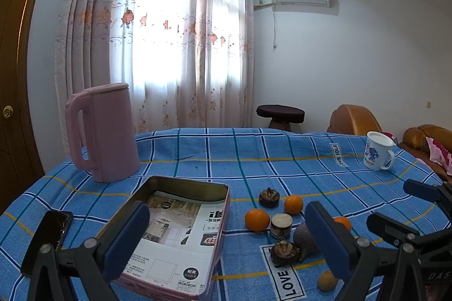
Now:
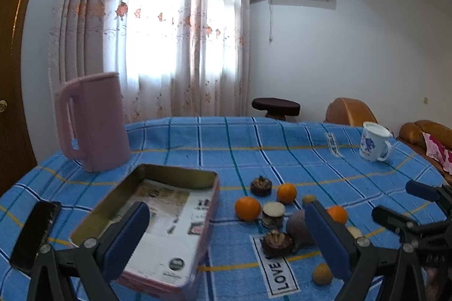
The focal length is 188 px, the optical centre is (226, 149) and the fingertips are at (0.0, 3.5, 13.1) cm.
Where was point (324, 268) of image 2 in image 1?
[328, 275]
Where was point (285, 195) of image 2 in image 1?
[291, 206]
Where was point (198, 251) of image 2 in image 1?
[212, 261]
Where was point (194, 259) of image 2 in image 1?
[208, 269]
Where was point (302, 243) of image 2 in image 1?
[308, 252]
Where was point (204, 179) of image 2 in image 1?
[214, 191]
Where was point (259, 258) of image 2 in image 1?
[269, 267]
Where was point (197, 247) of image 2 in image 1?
[211, 257]
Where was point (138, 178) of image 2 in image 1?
[149, 189]
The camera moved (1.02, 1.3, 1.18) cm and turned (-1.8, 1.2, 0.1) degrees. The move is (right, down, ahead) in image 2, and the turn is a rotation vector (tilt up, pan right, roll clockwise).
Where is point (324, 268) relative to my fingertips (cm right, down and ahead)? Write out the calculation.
In image 1: (328, 275)
Lens distortion: too large to triangulate
Estimated depth ≈ 15.4 cm
Right of the camera ≈ 10.8 cm
Down from the camera ≈ 13.1 cm
From the fingertips = (right, down, depth) - fingertips = (10.8, 13.1, 15.4) - (0.0, 3.5, 13.1) = (10.8, 9.6, 2.3) cm
If I closed now, would that point be between the fingertips? no
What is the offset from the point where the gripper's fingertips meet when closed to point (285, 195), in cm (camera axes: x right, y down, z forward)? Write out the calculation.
In image 1: (291, 206)
Lens distortion: small
Corrected for the turn = (291, 206) rotated by (1.8, -1.2, -0.1) degrees = (286, 199)
Parallax in y = 199 - 195 = 4 px, too small to triangulate
Estimated depth ≈ 28.7 cm
Right of the camera ≈ 9.5 cm
Down from the camera ≈ 7.4 cm
From the fingertips = (right, down, depth) - fingertips = (9.5, 7.4, 28.7) - (0.0, 3.5, 13.1) = (9.5, 3.9, 15.6) cm
If I closed now, would that point be between the fingertips? no
